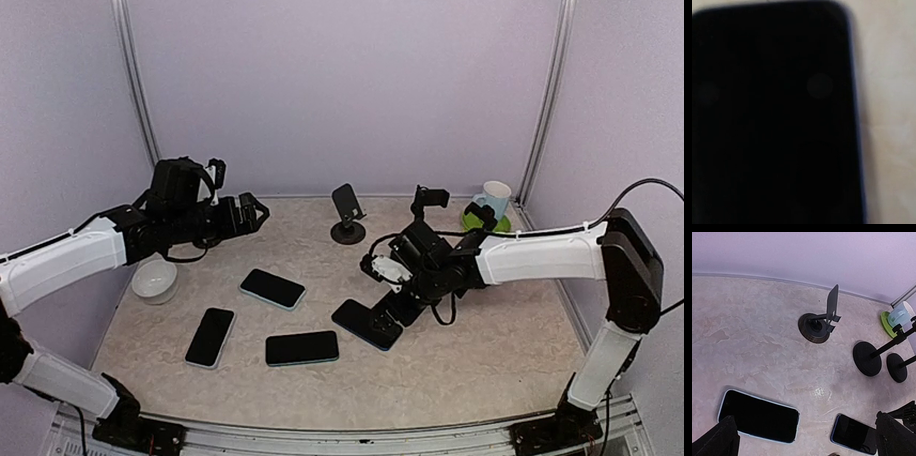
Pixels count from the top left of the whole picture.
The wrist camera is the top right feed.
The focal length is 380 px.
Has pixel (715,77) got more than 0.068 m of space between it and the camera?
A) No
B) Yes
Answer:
B) Yes
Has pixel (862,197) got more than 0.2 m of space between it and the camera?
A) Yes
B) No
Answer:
B) No
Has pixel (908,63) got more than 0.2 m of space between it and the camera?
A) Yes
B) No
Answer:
B) No
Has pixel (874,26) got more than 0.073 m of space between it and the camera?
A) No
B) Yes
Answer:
B) Yes
